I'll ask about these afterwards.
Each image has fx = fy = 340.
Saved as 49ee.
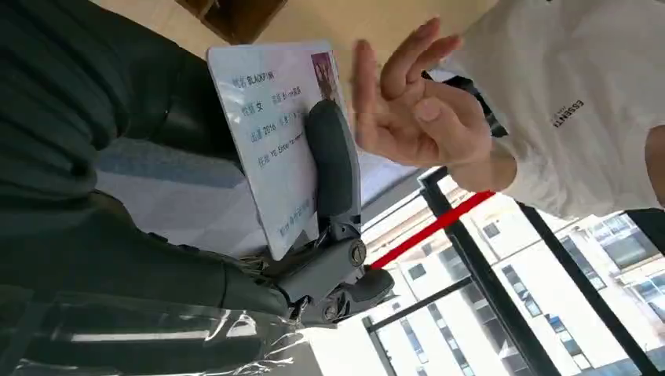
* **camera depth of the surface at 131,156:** 1.5 m
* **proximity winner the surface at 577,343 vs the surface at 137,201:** The surface at 137,201
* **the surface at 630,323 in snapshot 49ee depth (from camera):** 2.5 m
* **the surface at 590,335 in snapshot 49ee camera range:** 2.6 m
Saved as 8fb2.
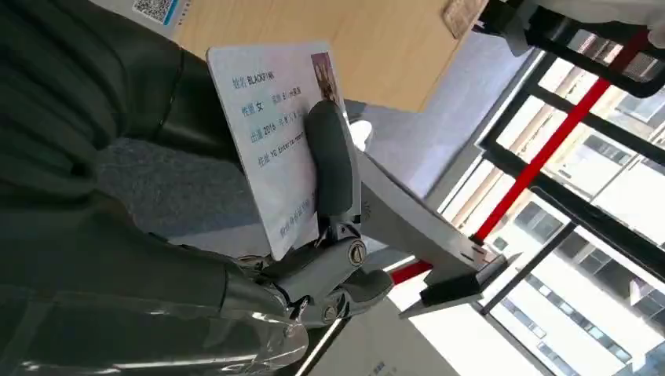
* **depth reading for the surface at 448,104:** 2.4 m
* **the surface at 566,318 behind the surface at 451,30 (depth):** 2.4 m
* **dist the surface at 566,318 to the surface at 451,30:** 3.4 m
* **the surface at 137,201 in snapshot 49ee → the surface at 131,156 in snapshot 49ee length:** 0.4 m
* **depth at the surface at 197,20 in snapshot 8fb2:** 0.3 m
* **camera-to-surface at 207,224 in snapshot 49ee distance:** 2.4 m
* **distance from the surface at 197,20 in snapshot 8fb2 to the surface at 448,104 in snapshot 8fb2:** 2.4 m
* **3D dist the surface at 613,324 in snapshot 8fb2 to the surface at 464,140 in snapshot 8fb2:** 1.9 m
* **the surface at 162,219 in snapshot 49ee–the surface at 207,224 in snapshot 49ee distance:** 0.4 m
